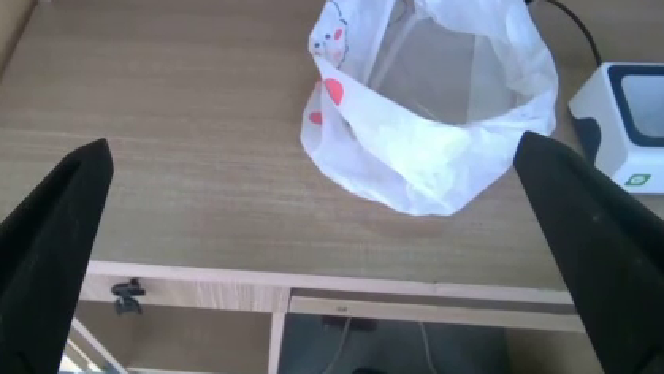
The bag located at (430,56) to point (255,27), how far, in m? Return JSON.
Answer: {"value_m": 0.195}
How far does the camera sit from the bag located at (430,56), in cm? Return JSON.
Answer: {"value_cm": 58.8}
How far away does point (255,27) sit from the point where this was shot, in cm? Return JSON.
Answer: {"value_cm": 58.9}
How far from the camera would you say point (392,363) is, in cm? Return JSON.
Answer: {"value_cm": 110.6}
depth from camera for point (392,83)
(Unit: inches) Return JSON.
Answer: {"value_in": 22.0}
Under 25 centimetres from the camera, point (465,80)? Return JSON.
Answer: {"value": false}
